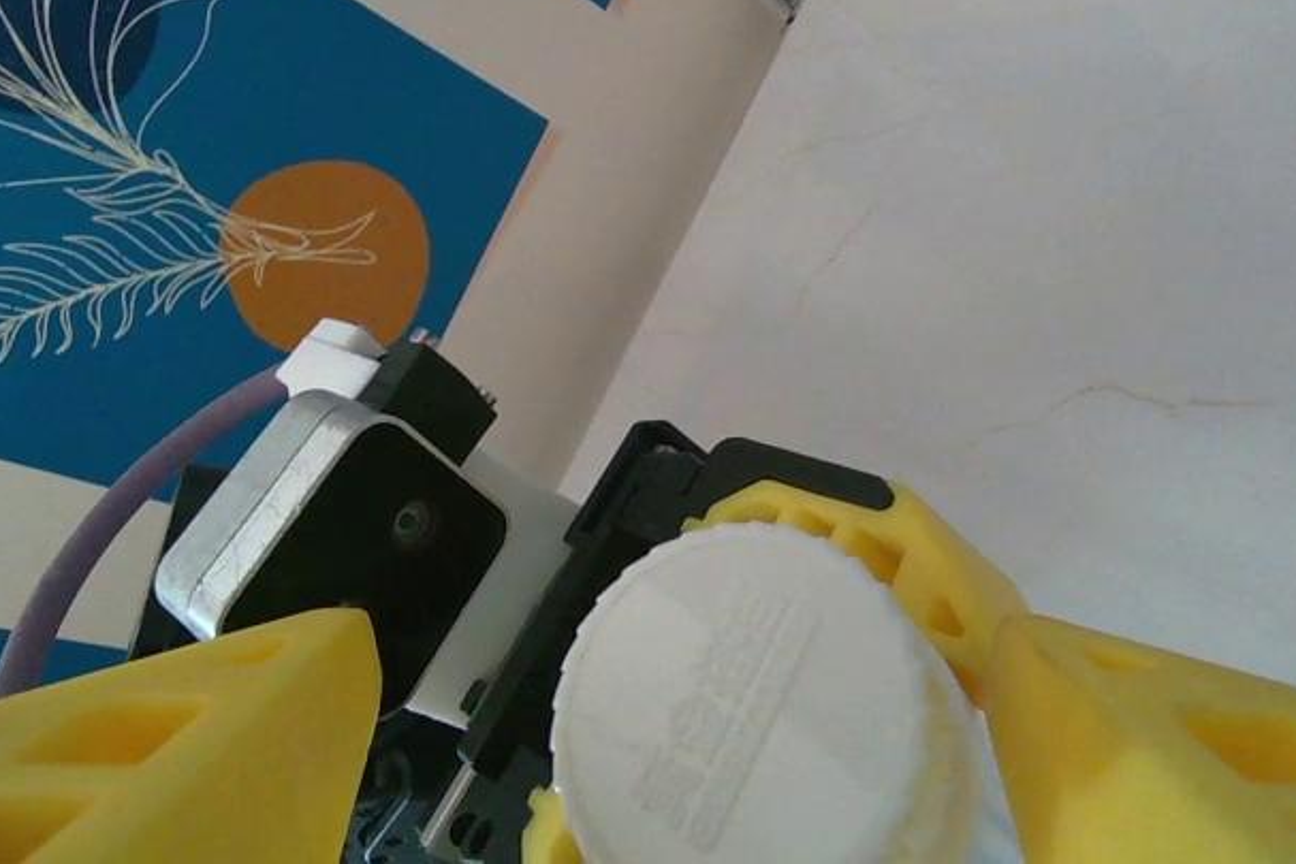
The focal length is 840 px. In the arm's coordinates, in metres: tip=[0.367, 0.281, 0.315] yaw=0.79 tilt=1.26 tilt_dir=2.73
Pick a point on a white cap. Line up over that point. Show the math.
White cap: pixel (752, 715)
Where the gripper would land: (682, 651)
Gap right in the image ≈ 0.011 m
Gap up in the image ≈ -0.009 m
Image right, in the arm's axes = (cos(yaw), sin(yaw)) = (cos(0.79), sin(0.79)) = (0.704, 0.710)
Image up, in the arm's axes = (-sin(yaw), cos(yaw)) = (-0.710, 0.704)
Move = gap right · image right + gap up · image up = 0.011 · (0.704, 0.710) + (-0.009) · (-0.710, 0.704) = (0.014, 0.001) m
Target = tip + move = (0.367, 0.281) + (0.014, 0.001) = (0.381, 0.282) m
Length of the move = √(0.014² + 0.001²) = 0.014 m
Lined up to begin with (within 0.02 m)? 0.014 < 0.02, so yes
